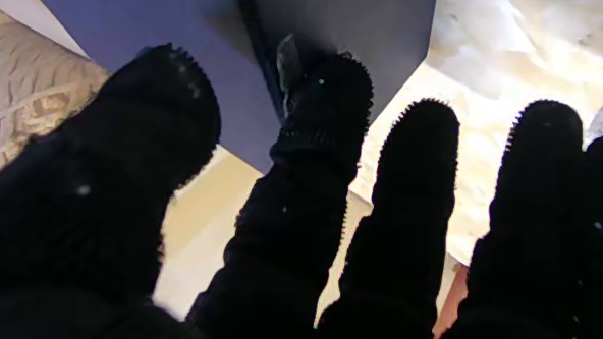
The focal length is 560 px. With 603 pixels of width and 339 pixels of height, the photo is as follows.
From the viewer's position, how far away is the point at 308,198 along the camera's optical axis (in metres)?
0.12

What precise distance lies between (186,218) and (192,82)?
0.43 meters

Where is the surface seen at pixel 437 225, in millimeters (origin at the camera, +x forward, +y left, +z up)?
(132, -32, -13)

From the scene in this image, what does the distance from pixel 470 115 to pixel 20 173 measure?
21.2 cm

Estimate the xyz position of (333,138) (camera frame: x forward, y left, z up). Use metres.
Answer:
(0.127, -0.007, 0.007)

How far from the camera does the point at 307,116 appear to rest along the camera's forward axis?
5.08 inches

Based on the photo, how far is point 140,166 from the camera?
79 millimetres

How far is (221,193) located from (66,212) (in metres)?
0.45

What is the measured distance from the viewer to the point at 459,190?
318mm

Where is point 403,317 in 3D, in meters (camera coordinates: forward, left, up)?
(0.116, -0.021, -0.030)

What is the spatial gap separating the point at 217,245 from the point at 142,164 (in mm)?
418

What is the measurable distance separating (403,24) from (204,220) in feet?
1.16

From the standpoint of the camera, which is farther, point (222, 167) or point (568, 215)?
point (222, 167)

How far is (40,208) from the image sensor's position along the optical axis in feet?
0.22

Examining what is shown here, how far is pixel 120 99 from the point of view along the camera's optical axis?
0.09 meters

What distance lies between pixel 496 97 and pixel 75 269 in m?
0.20

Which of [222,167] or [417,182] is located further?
[222,167]

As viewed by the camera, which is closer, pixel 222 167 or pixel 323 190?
pixel 323 190

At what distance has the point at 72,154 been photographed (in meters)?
0.07

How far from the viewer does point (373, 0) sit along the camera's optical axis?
0.489 feet

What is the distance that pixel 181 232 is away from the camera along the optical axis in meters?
0.50
